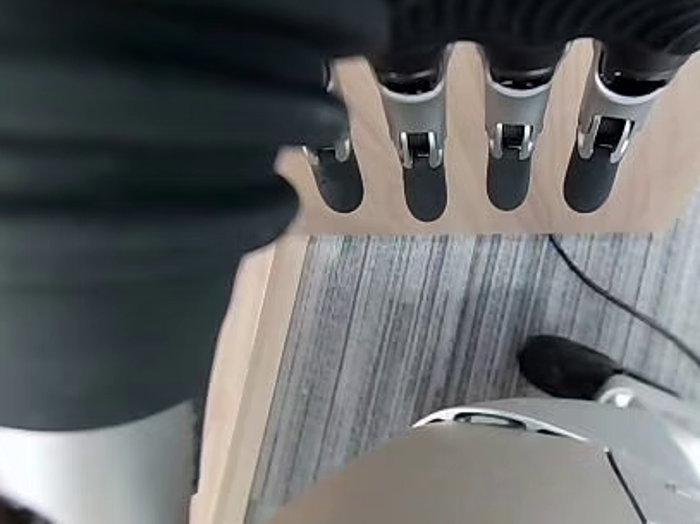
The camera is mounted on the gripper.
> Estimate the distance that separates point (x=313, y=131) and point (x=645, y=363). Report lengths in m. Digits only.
0.594
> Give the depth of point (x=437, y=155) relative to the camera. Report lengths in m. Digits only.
0.166
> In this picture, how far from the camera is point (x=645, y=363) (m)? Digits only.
0.552
